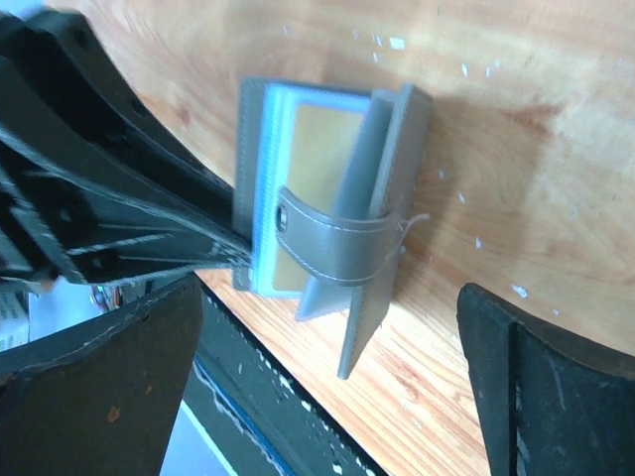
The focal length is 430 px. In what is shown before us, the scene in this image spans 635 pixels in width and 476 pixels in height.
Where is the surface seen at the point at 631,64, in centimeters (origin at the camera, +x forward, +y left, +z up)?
(13.4, -10.5, 5.8)

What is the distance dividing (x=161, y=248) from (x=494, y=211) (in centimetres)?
15.0

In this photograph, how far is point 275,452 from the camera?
31.3 cm

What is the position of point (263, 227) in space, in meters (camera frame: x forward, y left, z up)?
(0.190, 0.024, 0.005)

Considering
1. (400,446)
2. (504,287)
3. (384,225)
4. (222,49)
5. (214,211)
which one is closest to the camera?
(384,225)

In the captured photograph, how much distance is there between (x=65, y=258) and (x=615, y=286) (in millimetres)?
219

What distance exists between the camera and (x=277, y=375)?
11.79 inches

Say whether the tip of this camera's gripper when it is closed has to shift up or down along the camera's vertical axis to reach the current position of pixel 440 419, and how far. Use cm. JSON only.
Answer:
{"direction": "down", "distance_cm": 7.4}

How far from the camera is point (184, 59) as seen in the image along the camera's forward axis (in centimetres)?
32.6

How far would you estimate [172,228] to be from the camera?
0.625 ft

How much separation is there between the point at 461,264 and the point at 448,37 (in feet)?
0.33

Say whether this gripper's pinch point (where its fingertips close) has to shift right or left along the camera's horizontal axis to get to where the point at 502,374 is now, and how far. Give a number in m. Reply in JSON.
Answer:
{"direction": "right", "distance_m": 0.042}

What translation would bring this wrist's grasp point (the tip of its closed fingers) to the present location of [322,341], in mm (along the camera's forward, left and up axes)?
(113, 1, -46)

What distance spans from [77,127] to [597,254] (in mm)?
214

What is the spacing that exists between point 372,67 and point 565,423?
0.589ft

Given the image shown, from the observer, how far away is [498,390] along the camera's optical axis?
0.10 metres

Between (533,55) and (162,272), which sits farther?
(162,272)

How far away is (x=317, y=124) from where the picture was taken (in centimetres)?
17.7

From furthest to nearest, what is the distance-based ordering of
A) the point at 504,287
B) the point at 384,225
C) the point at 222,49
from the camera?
the point at 222,49 > the point at 504,287 > the point at 384,225

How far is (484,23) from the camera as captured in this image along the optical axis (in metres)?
0.17

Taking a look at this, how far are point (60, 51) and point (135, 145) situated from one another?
0.140 ft

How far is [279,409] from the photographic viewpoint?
0.998 ft

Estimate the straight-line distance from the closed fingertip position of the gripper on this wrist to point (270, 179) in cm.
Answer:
5.9

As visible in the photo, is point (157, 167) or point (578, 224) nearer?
point (578, 224)

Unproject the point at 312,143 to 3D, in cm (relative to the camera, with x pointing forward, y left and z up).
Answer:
(17.9, 0.2, 4.0)

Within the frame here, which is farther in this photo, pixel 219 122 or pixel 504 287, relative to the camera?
pixel 219 122

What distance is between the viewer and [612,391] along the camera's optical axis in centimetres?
5.9
